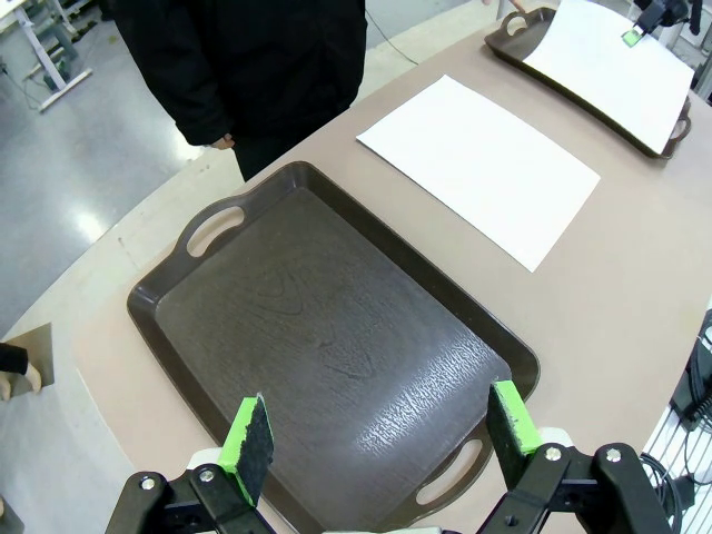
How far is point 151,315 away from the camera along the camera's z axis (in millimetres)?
412

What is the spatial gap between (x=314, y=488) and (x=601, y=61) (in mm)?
794

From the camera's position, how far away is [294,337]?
400mm

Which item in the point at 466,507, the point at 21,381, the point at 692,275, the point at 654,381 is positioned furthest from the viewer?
the point at 21,381

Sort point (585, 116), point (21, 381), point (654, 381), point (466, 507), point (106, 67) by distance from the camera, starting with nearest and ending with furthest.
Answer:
point (466, 507)
point (654, 381)
point (585, 116)
point (21, 381)
point (106, 67)

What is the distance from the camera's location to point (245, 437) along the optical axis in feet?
0.362

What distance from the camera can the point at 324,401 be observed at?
37.3 centimetres

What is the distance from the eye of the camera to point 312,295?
0.418m

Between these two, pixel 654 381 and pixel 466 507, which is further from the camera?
pixel 654 381

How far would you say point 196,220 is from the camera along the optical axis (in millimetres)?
445

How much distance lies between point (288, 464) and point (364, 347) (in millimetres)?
136

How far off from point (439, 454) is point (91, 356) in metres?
0.405

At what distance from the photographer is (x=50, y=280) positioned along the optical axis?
1.469m

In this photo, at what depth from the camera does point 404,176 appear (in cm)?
48.7

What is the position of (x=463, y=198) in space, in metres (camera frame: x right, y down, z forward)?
(0.122, -0.109, 0.472)

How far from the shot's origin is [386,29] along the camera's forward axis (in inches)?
77.78

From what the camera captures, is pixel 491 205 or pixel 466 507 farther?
pixel 491 205

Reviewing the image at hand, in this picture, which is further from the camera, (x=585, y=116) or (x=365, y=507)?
(x=585, y=116)

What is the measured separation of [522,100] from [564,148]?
109 millimetres

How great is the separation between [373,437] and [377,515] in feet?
0.245

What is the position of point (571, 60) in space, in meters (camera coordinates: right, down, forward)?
(0.385, -0.421, 0.592)

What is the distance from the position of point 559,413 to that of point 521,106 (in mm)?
448

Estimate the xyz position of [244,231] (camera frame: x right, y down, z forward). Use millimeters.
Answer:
(-139, -65, 452)
